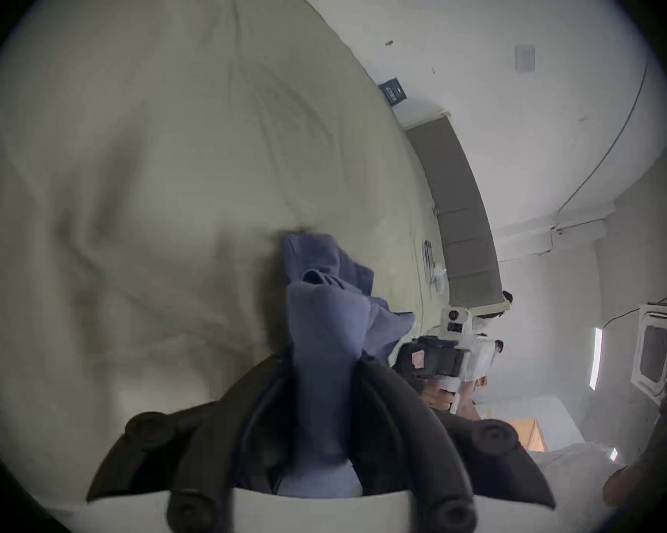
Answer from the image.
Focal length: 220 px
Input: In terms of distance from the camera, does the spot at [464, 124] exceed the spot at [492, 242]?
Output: yes
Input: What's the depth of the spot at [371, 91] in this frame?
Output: 59.7 centimeters
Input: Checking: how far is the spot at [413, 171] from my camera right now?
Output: 83.7 centimeters
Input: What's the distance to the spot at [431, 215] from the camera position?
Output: 90.9 centimeters
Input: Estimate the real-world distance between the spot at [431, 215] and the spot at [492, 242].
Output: 35.3 centimeters
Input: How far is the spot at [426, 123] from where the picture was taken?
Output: 107.9 centimeters
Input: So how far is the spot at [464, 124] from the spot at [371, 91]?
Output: 106.6 centimeters
